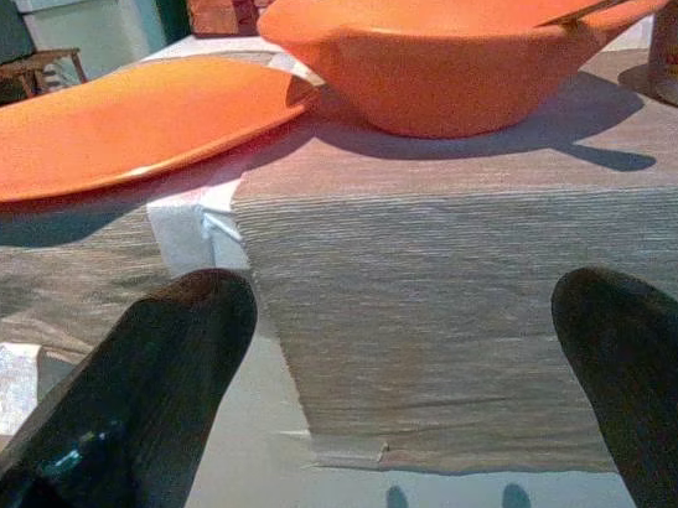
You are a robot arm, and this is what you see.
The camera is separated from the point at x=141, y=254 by 229 millimeters.
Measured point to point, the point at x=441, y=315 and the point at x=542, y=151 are 87 millimeters apart.
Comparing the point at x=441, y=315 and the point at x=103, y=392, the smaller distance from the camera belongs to the point at x=103, y=392.
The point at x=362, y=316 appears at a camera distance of 240 millimeters.
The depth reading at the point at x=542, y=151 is 220 millimeters.
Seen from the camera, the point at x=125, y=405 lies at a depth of 61 millimeters.
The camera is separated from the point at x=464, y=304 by 227 millimeters.
